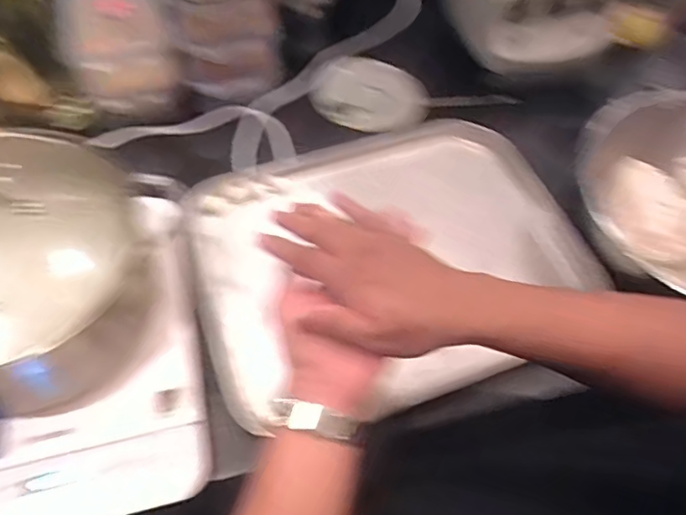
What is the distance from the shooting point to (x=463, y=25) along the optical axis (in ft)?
2.456

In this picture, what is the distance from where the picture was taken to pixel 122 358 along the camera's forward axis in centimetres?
56.8

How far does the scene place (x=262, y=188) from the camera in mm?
732

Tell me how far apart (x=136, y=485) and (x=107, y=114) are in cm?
48.2

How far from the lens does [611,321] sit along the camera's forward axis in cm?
40.8

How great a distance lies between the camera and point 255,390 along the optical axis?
595 mm

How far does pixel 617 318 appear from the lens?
1.340ft

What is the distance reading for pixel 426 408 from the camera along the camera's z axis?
1.908 feet

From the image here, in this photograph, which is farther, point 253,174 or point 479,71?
point 479,71

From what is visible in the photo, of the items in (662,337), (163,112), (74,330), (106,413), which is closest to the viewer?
(662,337)

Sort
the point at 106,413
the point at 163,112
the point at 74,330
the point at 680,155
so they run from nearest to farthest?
the point at 74,330 < the point at 106,413 < the point at 680,155 < the point at 163,112

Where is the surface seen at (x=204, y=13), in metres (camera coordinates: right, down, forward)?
(-0.177, -0.311, 0.694)

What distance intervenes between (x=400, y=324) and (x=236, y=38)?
0.503 metres

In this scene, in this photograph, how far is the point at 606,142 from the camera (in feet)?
2.310

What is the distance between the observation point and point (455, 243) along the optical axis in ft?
2.388

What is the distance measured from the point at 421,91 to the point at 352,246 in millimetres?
472

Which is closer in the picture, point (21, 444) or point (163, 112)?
point (21, 444)

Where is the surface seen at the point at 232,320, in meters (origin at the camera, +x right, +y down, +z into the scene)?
(-0.129, 0.074, 0.636)

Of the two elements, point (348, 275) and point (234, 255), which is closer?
point (348, 275)

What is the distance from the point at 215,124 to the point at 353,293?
483 mm

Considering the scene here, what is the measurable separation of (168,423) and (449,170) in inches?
19.21

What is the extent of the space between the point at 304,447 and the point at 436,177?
1.592 ft

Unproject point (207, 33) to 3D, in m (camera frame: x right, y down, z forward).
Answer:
(-0.178, -0.294, 0.713)
